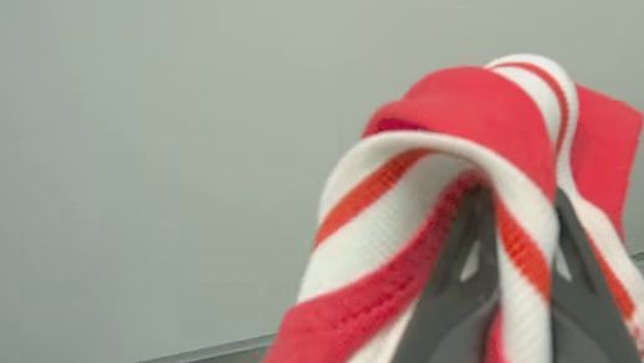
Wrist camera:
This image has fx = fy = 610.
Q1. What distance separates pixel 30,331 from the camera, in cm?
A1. 91.9

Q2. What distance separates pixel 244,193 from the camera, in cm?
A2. 68.9

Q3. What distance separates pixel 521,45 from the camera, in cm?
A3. 50.8

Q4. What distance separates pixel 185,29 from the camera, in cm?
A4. 57.0

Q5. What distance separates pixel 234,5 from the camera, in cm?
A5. 54.5

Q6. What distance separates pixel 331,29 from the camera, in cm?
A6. 54.0

